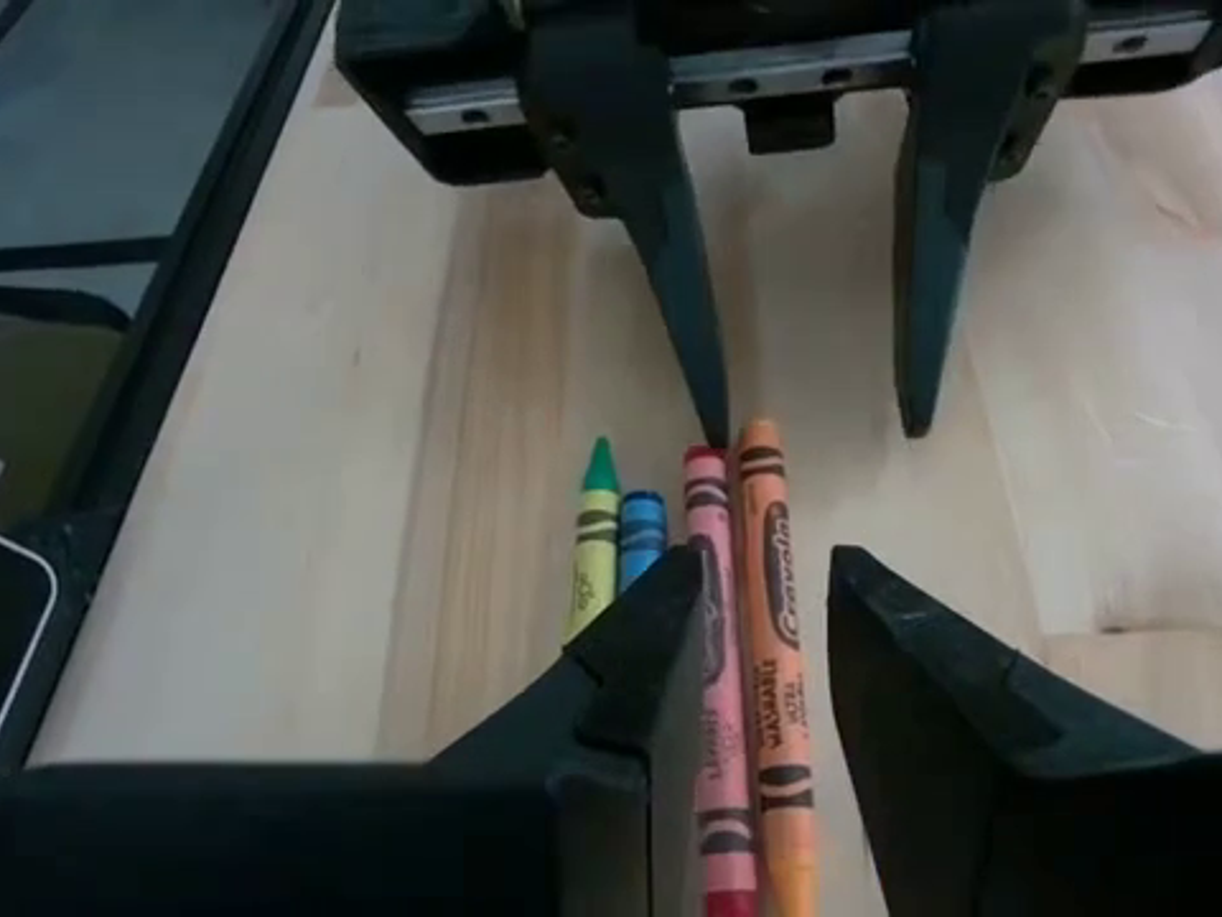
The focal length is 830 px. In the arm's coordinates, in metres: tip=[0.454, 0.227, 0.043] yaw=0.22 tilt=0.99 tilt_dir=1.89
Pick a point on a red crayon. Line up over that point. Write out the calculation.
Red crayon: at (721, 780)
Going straight down, the gripper lands at: (794, 693)
Offset right in the picture ≈ -0.013 m
Offset up in the picture ≈ -0.013 m
Picture right, in the arm's axes = (cos(yaw), sin(yaw)) = (cos(0.22), sin(0.22)) = (0.976, 0.218)
Picture up, in the arm's axes = (-sin(yaw), cos(yaw)) = (-0.218, 0.976)
Move = offset right * picture right + offset up * picture up = -0.013 * (0.976, 0.218) + (-0.013) * (-0.218, 0.976) = (-0.010, -0.016) m
Goal = tip + move = (0.454, 0.227) + (-0.010, -0.016) = (0.444, 0.211) m
Length of the move = sqrt((-0.010)^2 + (-0.016)^2) = 0.019 m
Lined up before moving (within 0.02 m)? 0.019 < 0.02, so yes
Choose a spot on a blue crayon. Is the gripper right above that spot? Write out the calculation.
Blue crayon: at (642, 518)
Going straight down, the gripper lands at: (794, 693)
Offset right in the picture ≈ -0.027 m
Offset up in the picture ≈ 0.035 m
Picture right, in the arm's axes = (cos(yaw), sin(yaw)) = (cos(0.22), sin(0.22)) = (0.976, 0.218)
Picture up, in the arm's axes = (-sin(yaw), cos(yaw)) = (-0.218, 0.976)
Move = offset right * picture right + offset up * picture up = -0.027 * (0.976, 0.218) + 0.035 * (-0.218, 0.976) = (-0.034, 0.028) m
Goal = tip + move = (0.454, 0.227) + (-0.034, 0.028) = (0.420, 0.255) m
Length of the move = sqrt((-0.034)^2 + 0.028^2) = 0.044 m
Lined up (within 0.02 m)? 0.044 >= 0.02, so no
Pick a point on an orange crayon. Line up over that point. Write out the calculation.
Orange crayon: at (762, 462)
Going straight down, the gripper lands at: (794, 693)
Offset right in the picture ≈ -0.004 m
Offset up in the picture ≈ 0.047 m
Picture right, in the arm's axes = (cos(yaw), sin(yaw)) = (cos(0.22), sin(0.22)) = (0.976, 0.218)
Picture up, in the arm's axes = (-sin(yaw), cos(yaw)) = (-0.218, 0.976)
Move = offset right * picture right + offset up * picture up = -0.004 * (0.976, 0.218) + 0.047 * (-0.218, 0.976) = (-0.014, 0.045) m
Goal = tip + move = (0.454, 0.227) + (-0.014, 0.045) = (0.440, 0.272) m
Length of the move = sqrt((-0.014)^2 + 0.045^2) = 0.047 m
Lined up before moving (within 0.02 m)? 0.047 >= 0.02, so no
